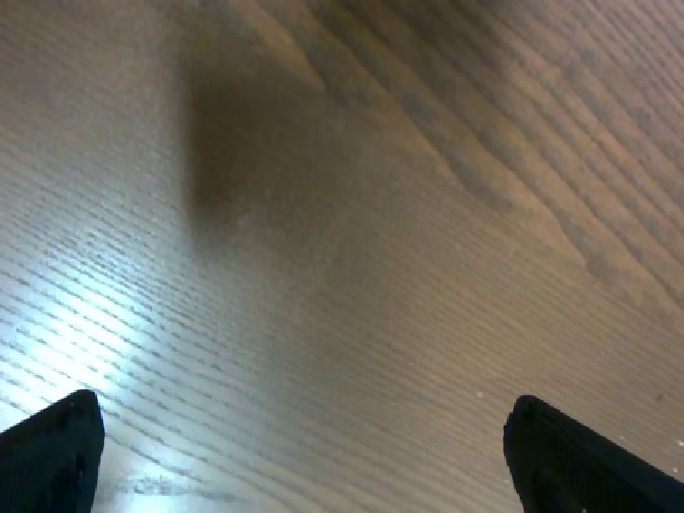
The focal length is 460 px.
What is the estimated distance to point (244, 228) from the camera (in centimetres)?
19.6

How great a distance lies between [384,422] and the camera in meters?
0.234

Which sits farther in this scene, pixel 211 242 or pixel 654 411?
pixel 654 411

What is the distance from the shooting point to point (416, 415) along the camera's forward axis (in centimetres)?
23.8

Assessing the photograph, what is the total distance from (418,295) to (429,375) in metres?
0.043

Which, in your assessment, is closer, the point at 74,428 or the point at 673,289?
the point at 74,428

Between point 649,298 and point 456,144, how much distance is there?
5.72 inches

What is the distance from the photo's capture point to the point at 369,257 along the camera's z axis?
0.215m

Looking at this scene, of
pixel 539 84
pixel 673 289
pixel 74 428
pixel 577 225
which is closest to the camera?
pixel 74 428

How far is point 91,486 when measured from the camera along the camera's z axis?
0.089m

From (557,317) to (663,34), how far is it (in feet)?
0.481

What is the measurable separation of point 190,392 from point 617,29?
0.859 feet

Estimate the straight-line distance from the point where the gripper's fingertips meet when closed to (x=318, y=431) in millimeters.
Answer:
139

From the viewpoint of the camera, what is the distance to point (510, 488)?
0.264 m

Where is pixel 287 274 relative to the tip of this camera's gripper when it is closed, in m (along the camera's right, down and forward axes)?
(-0.016, -0.026, 0.110)

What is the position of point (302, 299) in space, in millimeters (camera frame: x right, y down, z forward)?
(-18, 20, 210)

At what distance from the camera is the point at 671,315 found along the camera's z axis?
271 mm

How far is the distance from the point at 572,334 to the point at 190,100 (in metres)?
0.223

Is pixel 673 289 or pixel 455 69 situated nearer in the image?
pixel 455 69

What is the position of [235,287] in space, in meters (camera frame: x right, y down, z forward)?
(-0.047, 0.013, 0.200)

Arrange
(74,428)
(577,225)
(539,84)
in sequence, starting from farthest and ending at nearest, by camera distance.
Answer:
1. (577,225)
2. (539,84)
3. (74,428)

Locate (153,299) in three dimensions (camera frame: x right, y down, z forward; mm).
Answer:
(-80, 18, 191)

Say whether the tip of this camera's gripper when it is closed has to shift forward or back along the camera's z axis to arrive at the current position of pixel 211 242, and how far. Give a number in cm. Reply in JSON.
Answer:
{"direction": "forward", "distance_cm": 9.9}

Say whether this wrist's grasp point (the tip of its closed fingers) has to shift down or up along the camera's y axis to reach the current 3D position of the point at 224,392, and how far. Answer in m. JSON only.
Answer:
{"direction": "down", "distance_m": 0.028}

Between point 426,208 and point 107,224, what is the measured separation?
139 millimetres

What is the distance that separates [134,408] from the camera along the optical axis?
198 mm

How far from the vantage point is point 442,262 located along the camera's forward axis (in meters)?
0.225
